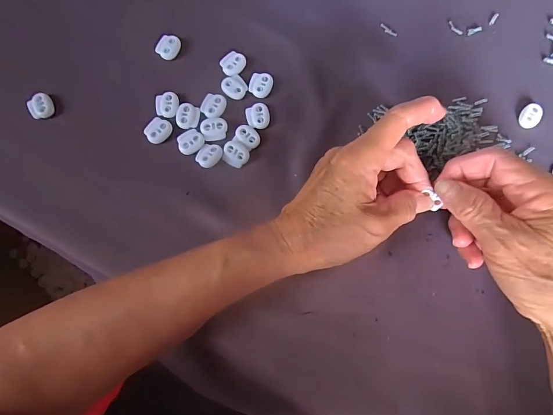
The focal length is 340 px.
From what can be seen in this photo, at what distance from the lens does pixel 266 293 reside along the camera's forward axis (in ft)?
0.850

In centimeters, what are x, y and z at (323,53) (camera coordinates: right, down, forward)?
(4.2, -13.8, 30.2)

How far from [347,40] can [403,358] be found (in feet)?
0.890

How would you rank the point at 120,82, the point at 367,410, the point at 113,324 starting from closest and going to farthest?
the point at 113,324, the point at 367,410, the point at 120,82

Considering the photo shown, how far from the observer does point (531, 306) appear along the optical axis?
201mm

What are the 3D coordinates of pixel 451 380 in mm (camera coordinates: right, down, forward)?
(131, 130, 253)

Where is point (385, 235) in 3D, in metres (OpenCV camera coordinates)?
(0.071, 0.018, 0.221)

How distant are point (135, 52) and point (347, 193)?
0.227 meters

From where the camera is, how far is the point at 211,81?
0.293 metres

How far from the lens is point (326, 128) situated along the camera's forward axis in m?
0.285

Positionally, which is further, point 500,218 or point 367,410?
point 367,410

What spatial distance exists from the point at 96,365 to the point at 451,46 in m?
0.376

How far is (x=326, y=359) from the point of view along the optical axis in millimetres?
258

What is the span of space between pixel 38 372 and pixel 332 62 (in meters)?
0.312

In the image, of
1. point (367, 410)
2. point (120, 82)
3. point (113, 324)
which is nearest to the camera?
point (113, 324)

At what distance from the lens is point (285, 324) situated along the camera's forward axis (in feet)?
0.853

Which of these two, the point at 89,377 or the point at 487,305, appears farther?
the point at 487,305

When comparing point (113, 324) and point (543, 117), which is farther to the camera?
point (543, 117)

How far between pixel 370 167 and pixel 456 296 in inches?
5.39

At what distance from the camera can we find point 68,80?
0.944 feet

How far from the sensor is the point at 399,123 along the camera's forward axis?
21.5 centimetres

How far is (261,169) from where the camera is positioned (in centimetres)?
28.1

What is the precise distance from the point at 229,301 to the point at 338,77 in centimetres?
20.9
